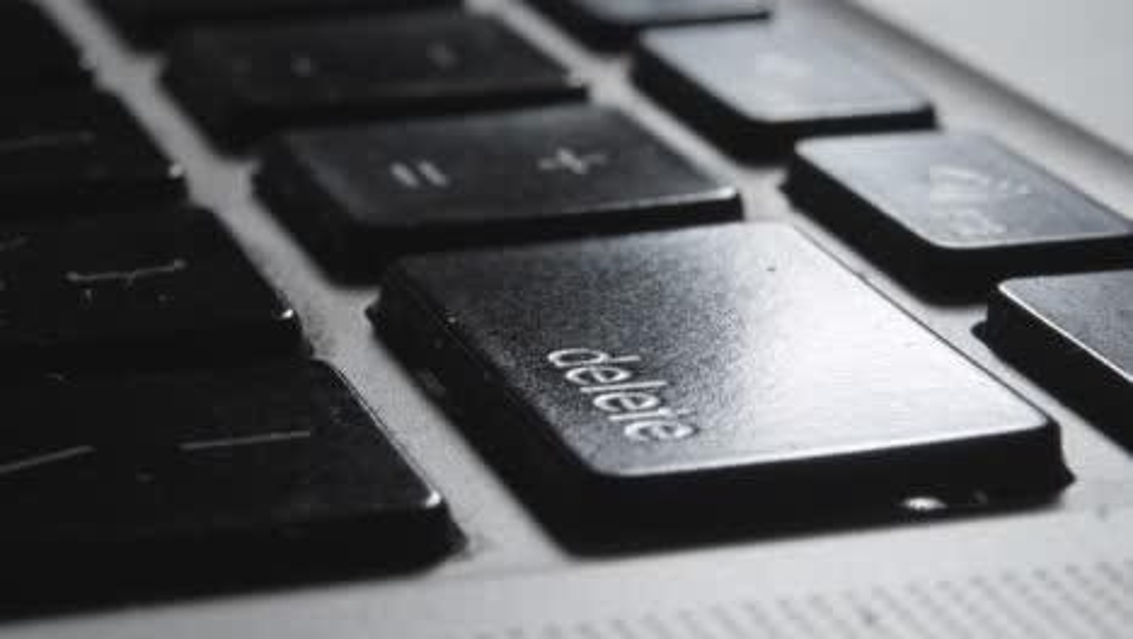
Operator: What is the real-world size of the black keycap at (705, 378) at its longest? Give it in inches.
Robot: About 0.9 inches.
